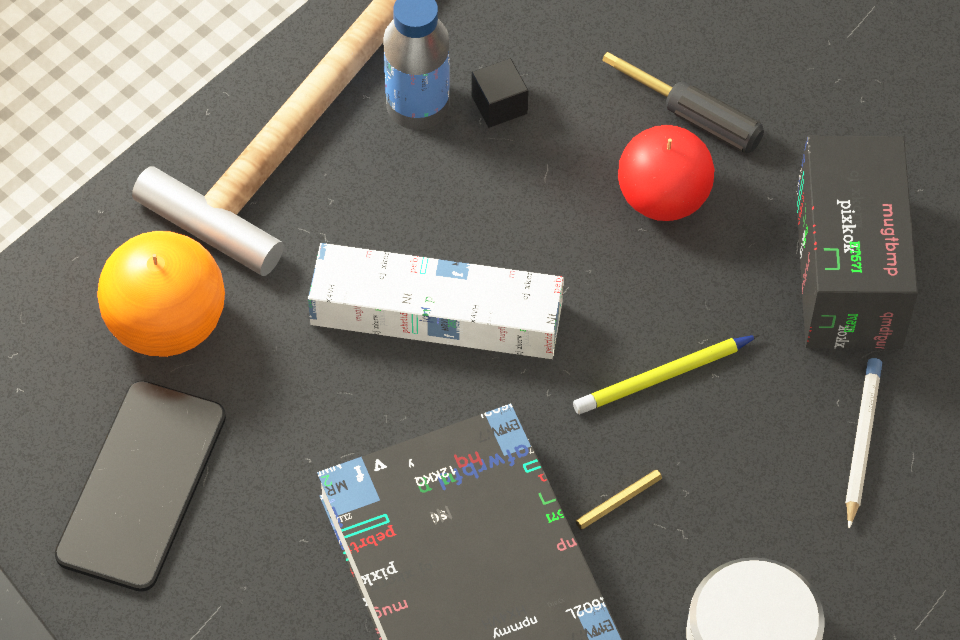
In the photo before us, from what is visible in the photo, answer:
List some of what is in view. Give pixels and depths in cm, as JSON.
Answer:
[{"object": "pencil", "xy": [863, 438], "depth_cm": 184.2}, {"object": "phone", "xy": [140, 486], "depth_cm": 182.2}]

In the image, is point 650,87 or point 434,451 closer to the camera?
point 434,451

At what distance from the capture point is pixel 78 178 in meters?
3.051

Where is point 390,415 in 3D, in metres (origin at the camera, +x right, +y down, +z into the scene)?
(-0.060, 0.064, 1.859)

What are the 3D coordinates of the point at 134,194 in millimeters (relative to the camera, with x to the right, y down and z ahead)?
(-239, -87, 1926)

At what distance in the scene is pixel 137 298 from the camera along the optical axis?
182.1 cm

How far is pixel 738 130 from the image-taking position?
1.948m

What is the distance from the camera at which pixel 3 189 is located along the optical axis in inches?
119.81

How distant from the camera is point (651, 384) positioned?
1.865 metres

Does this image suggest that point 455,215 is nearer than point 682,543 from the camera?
No

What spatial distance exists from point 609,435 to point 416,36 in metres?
0.301

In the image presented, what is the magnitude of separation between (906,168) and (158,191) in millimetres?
510

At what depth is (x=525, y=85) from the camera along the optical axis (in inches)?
77.09

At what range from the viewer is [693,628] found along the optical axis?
68.77 inches

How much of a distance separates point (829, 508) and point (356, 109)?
0.447m

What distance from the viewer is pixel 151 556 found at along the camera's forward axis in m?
1.797

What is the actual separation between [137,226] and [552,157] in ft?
0.966
